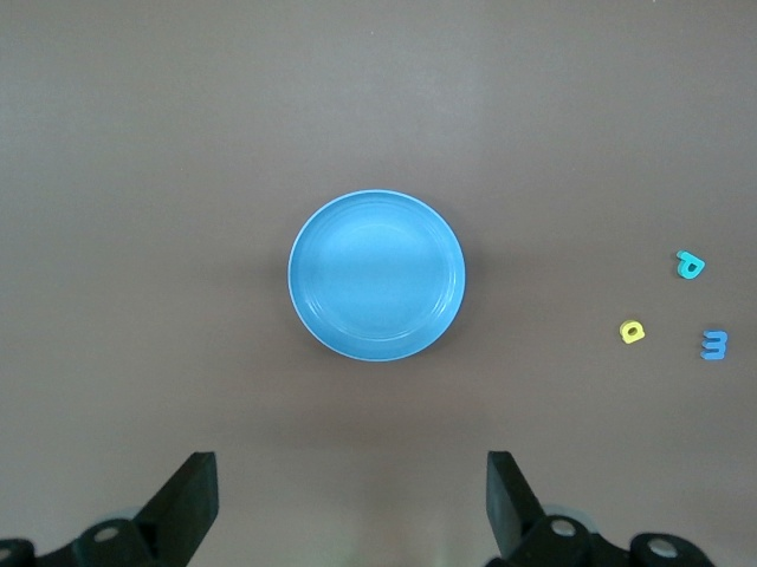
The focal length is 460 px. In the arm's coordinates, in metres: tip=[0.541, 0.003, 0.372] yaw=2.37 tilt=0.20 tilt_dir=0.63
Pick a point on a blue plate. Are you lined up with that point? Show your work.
Blue plate: pixel (376, 266)
Where the gripper would land: (383, 250)
Offset right in the image: about -0.008 m
Offset up in the image: about -0.019 m
Image right, in the arm's axes = (cos(yaw), sin(yaw)) = (cos(2.37), sin(2.37)) = (-0.717, 0.697)
Image up, in the arm's axes = (-sin(yaw), cos(yaw)) = (-0.697, -0.717)
Move = offset right * image right + offset up * image up = -0.008 * (-0.717, 0.697) + (-0.019) * (-0.697, -0.717) = (0.019, 0.008) m
Goal = tip + move = (0.541, 0.003) + (0.019, 0.008) = (0.560, 0.011) m
Distance to move = sqrt(0.019^2 + 0.008^2) = 0.021 m
Lined up (within 0.02 m)? 0.021 >= 0.02, so no
